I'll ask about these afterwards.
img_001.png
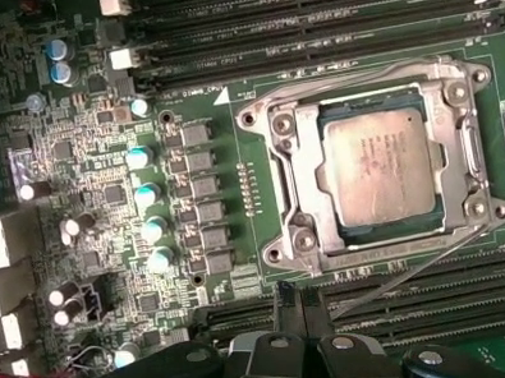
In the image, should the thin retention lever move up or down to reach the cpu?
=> Up.
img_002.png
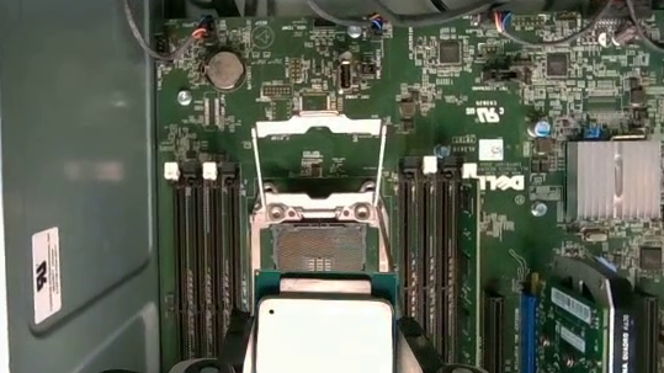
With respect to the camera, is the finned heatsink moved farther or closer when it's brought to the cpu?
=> Closer.
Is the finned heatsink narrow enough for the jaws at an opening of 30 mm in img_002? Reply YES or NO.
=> NO.
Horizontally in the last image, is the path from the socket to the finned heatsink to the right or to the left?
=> Right.
